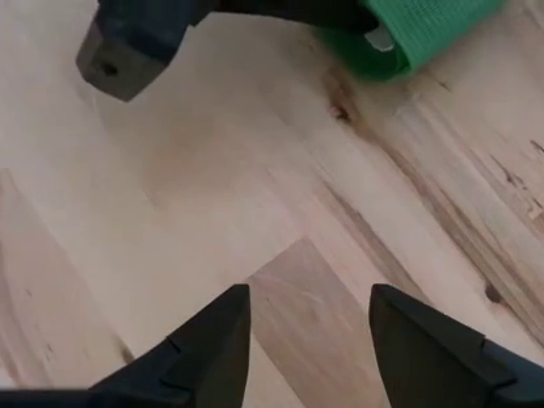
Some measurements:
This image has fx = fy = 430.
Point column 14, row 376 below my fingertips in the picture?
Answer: yes
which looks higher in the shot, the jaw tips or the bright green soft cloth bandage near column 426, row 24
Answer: the bright green soft cloth bandage near column 426, row 24
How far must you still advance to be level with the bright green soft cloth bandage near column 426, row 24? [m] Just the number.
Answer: 0.102
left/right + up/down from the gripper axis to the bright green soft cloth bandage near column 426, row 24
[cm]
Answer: right 5.4, up 7.6
